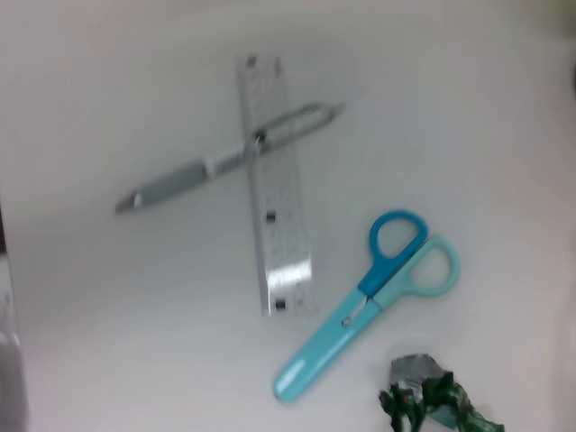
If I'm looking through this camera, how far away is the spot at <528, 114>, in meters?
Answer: 0.333 m
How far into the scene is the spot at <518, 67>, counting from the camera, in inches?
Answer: 13.6 in
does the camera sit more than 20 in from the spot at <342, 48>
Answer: no
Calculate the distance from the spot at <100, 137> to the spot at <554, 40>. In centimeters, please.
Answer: 29.2 cm
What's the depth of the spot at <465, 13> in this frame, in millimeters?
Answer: 363 mm
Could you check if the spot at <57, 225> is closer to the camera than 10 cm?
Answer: no
